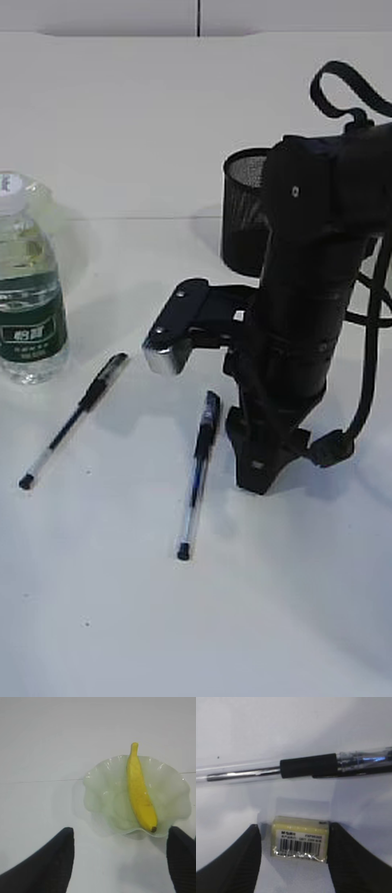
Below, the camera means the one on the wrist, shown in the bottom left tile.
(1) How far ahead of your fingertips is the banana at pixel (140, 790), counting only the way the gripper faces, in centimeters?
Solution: 29.5 cm
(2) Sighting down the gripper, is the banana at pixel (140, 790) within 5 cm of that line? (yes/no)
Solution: no
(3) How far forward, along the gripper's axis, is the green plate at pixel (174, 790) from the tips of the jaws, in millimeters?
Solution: 300 mm
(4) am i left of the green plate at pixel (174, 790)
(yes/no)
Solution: yes
